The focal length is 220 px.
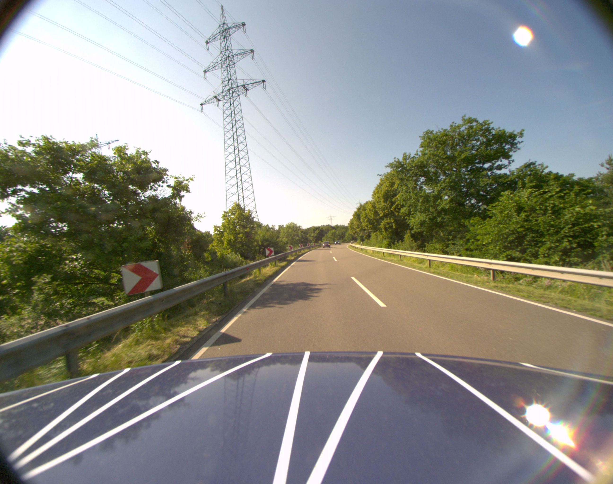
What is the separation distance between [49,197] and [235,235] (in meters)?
12.4

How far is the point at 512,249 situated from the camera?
9400 mm

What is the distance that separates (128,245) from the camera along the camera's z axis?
5.89 m

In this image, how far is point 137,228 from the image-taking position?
21.4 feet

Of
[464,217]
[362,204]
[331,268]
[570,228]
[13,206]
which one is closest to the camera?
[13,206]

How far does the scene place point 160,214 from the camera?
7173 mm

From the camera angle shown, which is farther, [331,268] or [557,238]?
[331,268]

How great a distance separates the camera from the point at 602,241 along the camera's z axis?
7.41 meters

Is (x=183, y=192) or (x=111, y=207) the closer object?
(x=111, y=207)

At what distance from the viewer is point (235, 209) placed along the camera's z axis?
19035mm

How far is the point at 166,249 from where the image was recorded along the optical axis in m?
8.10

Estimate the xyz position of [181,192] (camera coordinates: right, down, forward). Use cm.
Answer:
(-521, -215, 888)

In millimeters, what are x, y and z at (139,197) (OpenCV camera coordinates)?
(-6265, -1746, 8034)

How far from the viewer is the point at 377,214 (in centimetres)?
2539

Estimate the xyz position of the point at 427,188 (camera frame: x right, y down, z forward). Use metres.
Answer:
(7.54, -3.48, 13.52)

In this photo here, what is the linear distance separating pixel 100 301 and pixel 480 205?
64.6 ft

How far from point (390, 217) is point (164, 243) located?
71.6ft

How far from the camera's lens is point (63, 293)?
6973 mm

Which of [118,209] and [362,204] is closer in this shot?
[118,209]

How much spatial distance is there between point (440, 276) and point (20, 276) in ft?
42.3

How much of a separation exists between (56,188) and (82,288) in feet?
10.5

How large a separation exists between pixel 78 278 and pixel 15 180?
118 inches

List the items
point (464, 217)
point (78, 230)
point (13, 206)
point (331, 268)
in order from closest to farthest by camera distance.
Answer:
point (13, 206) → point (78, 230) → point (331, 268) → point (464, 217)
